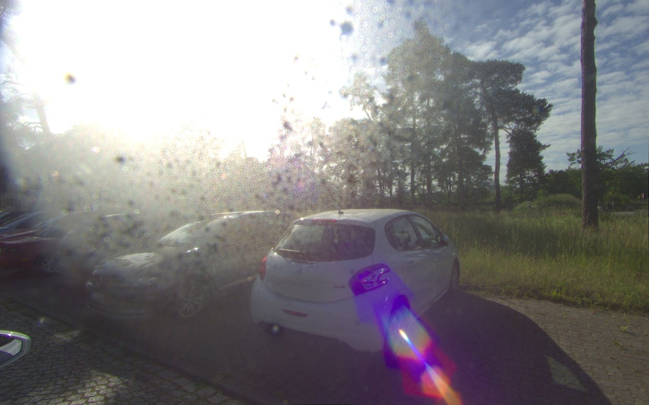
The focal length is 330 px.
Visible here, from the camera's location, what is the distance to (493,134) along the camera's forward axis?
39452mm

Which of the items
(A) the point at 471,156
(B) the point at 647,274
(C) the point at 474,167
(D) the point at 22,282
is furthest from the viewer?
(C) the point at 474,167

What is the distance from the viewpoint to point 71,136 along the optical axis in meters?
17.1

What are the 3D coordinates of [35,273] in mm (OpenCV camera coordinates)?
(-6967, 1504, 7980)

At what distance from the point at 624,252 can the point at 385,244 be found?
6.28 meters

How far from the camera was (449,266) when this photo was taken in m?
4.95

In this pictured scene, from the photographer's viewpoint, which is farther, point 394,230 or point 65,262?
point 65,262

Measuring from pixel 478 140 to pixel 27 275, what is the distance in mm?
42434

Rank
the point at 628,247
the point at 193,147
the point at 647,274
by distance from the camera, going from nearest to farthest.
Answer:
1. the point at 647,274
2. the point at 628,247
3. the point at 193,147

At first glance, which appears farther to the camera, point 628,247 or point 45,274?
point 45,274

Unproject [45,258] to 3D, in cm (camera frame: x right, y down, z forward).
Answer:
(-644, 110, 764)

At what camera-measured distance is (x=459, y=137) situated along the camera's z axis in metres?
43.3

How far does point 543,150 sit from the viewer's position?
129 feet

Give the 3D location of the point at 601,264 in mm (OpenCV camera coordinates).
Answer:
(5225, 1009, 6261)

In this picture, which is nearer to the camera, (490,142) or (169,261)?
(169,261)

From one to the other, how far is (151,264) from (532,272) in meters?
6.29

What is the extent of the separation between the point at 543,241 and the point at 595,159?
5872 mm

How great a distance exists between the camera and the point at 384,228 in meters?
3.49

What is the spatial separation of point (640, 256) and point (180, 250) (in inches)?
322

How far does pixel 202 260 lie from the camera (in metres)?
4.74

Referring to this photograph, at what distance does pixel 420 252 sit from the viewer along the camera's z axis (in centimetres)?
398

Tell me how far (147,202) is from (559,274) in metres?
75.0

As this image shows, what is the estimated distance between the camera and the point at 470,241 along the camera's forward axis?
921 cm
